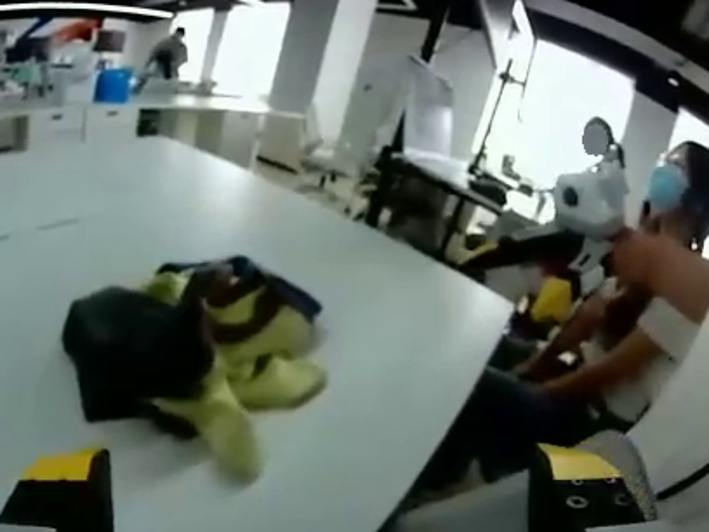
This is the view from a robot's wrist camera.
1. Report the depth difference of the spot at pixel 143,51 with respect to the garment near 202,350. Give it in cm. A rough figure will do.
about 433 cm
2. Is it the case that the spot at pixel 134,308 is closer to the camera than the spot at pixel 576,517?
nope
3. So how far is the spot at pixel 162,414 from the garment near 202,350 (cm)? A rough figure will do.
about 7 cm
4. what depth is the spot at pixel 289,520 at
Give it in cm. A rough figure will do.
about 19 cm
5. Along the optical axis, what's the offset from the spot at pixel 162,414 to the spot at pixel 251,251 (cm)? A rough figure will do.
about 28 cm
